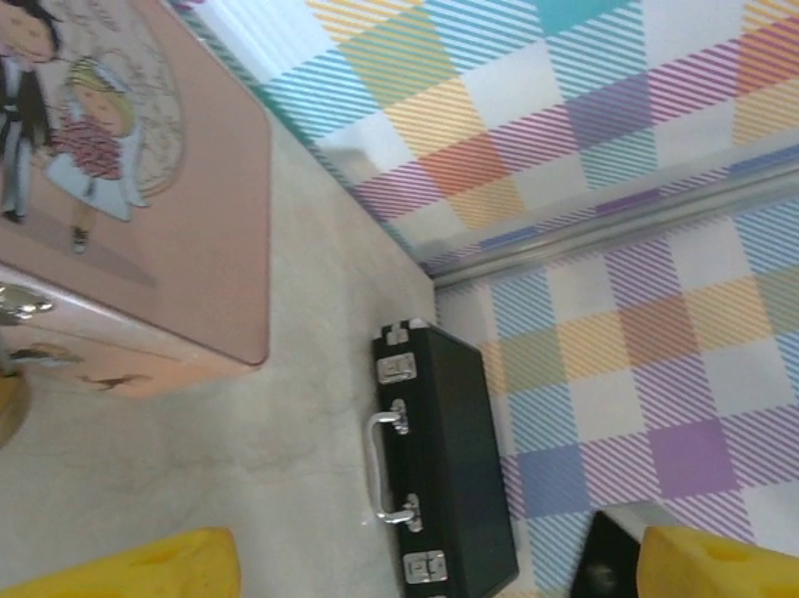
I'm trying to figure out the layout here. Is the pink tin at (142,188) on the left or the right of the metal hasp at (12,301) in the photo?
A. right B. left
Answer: A.
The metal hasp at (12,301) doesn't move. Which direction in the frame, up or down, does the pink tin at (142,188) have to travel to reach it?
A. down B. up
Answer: A.
